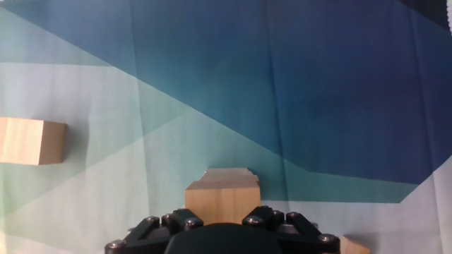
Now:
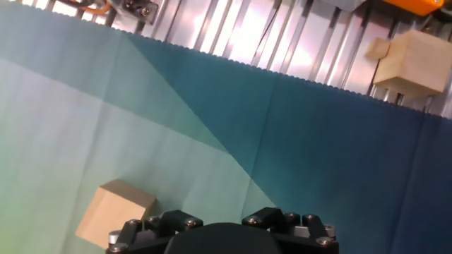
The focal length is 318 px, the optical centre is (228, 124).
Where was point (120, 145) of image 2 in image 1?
[22, 92]
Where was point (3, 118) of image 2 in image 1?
out of view
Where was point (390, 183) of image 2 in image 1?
[253, 41]
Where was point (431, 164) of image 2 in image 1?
[281, 13]
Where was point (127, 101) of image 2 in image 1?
[16, 55]
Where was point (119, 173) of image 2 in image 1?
[28, 115]
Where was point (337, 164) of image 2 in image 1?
[204, 43]
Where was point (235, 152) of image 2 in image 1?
[117, 64]
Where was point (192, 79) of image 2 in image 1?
[61, 19]
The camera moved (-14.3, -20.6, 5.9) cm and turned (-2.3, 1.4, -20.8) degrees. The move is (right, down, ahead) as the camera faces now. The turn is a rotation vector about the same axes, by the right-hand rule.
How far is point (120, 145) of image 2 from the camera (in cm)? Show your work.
In image 1: (22, 92)
Lens distortion: small
Without the rotation = (22, 92) rotated by (2.3, -1.4, 20.8) degrees = (37, 4)
Shift in y = 4 - 145 = -141 px
Pixels from centre = 4 - 124 = -120 px
Depth = (focal length * move down - pixels from centre * move ahead) / shift = (318 * (-20.6) - (-120) * 5.9) / (-141) = (-6550.8 - (-708)) / (-141) = -5842.8 / (-141) = 41.4 cm
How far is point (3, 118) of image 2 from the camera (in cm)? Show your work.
In image 1: out of view, so can't triangulate
Estimated depth: about 41.5 cm
